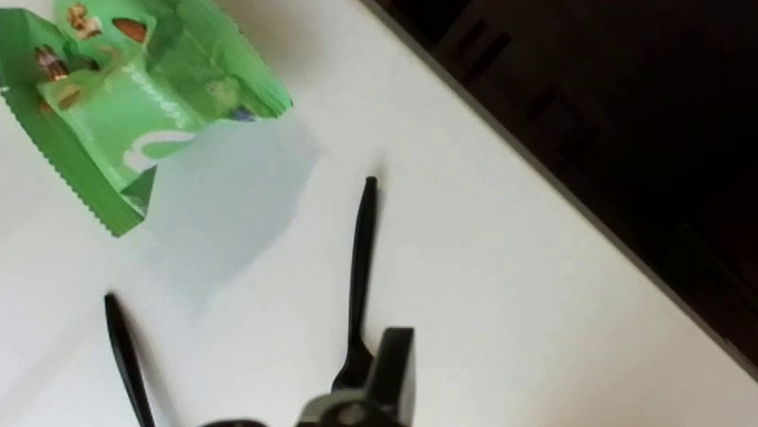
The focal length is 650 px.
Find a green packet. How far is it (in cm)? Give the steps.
Pixel: (119, 75)
Edges: (32, 139), (212, 1)
Apparent size = √((212 − 32)² + (139 − 1)²) = 227 px
True size ≈ 8.5 cm
Depth = focal length × true size ÷ apparent size = 650 × 8.5 ÷ 227 = 24.3 cm
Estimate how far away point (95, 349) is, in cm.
31.7
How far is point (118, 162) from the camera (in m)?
0.239
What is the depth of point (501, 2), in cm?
102.1
